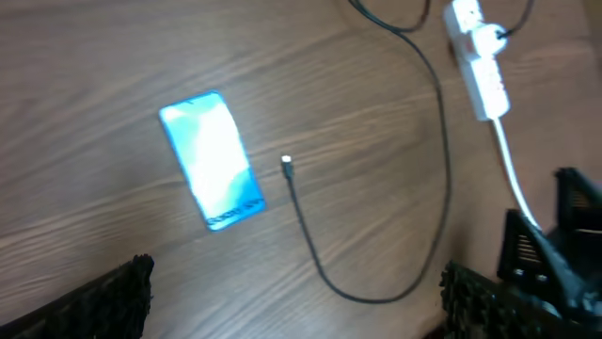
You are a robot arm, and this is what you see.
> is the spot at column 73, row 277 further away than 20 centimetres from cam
yes
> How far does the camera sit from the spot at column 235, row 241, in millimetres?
383 millimetres
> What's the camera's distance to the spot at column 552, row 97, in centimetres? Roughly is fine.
62 centimetres
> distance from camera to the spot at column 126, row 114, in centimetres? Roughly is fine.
34 centimetres
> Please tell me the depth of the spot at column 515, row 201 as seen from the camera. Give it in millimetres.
568 millimetres
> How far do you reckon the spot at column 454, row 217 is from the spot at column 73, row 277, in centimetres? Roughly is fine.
54 centimetres
